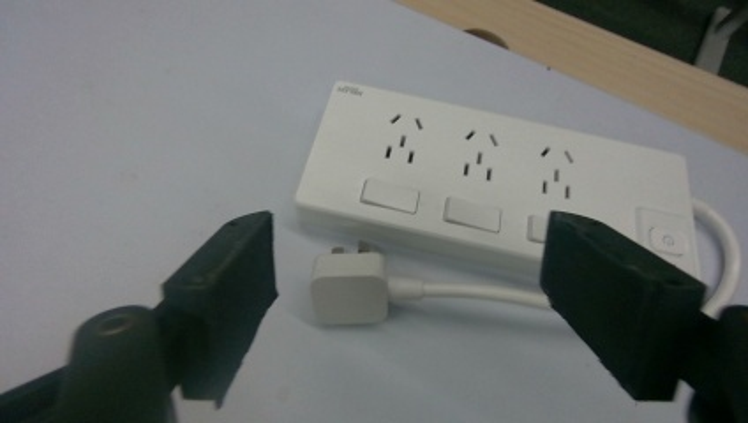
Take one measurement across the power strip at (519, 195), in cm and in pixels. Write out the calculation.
Actual span: about 21.0 cm
Edges: (311, 149), (693, 234)
Span in pixels = sqrt((693 - 311)^2 + (234 - 149)^2) = 391 px
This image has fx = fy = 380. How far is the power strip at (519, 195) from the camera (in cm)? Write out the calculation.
Depth = focal length * actual span / span in pixels = 380 * 21.0 / 391 = 20.4 cm
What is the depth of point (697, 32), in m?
1.332
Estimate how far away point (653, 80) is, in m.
0.316
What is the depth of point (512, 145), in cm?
22.0
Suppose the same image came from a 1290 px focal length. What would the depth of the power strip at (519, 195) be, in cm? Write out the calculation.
Depth = focal length * actual span / span in pixels = 1290 * 21.0 / 391 = 69.3 cm
